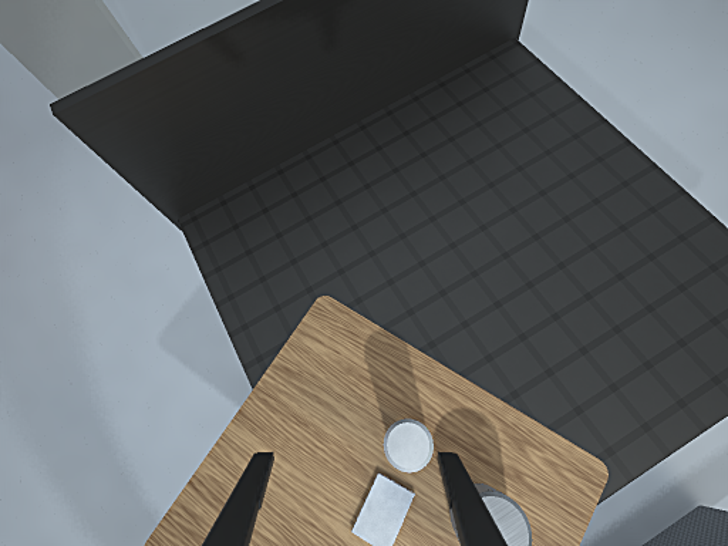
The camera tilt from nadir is 23°.
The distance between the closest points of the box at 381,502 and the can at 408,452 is 1 inch.
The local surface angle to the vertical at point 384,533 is 90°.
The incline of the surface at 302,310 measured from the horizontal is 0°.
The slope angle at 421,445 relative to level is 1°.
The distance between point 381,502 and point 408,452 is 6 inches.
